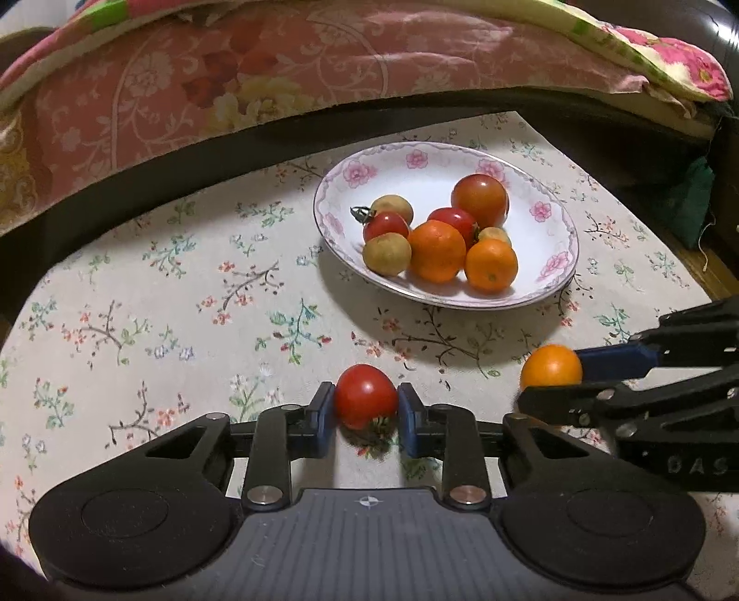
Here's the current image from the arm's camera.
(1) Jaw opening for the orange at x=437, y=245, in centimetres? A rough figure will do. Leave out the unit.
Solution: 3
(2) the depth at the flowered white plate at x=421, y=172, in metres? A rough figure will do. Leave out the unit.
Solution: 0.27
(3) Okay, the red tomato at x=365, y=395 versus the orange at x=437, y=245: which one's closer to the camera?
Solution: red tomato
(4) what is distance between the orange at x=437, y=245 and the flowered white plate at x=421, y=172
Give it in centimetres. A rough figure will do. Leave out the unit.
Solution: 12
